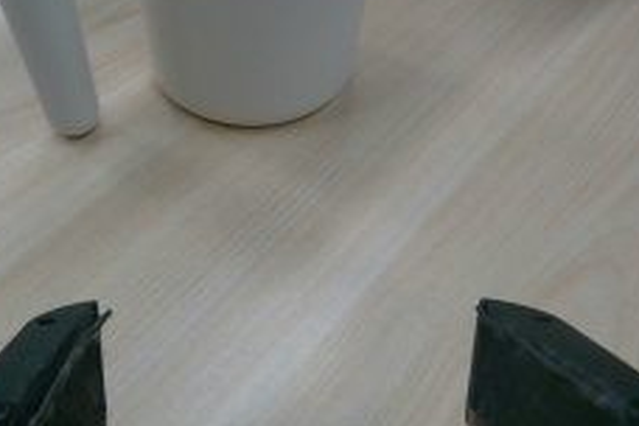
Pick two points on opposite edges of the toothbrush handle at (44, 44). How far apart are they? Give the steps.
Actual span ≈ 1.9 cm
Edges: (20, 54), (80, 30)
Apparent span = √((80 - 20)² + (54 - 30)²) = 65 px
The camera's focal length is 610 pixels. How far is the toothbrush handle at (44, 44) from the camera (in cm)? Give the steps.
Depth = focal length · actual span / apparent span = 610 · 1.9 / 65 = 17.8 cm
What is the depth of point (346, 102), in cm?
20.9
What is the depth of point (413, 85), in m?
0.214
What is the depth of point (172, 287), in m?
0.166
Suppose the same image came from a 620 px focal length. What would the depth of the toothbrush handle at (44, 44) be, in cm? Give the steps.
Depth = focal length · actual span / apparent span = 620 · 1.9 / 65 = 18.1 cm
